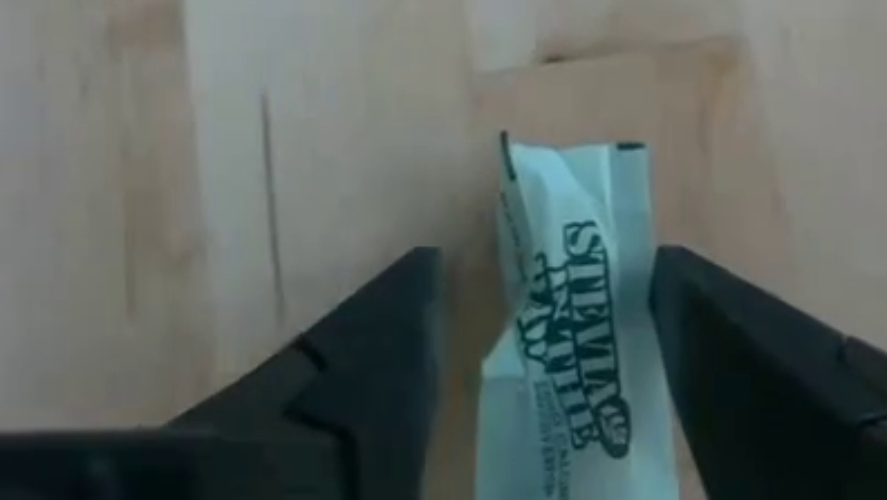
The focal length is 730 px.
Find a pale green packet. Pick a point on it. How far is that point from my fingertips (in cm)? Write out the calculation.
Where the fingertips would meet: pixel (565, 287), depth ≈ 10.9 cm
Pale green packet: pixel (576, 483), depth ≈ 9.2 cm
Ahead = object depth − fingertip depth = 9.2 − 10.9 = -1.7 cm
Right of the fingertips ≈ 0.0 cm
Down from the fingertips ≈ 2.2 cm
Distance = √(ahead² + right² + down²) = √((-1.7)² + 0.0² + 2.2²) = 2.8 cm
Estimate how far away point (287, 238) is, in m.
0.11
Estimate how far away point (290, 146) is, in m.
0.11
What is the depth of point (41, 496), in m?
0.03
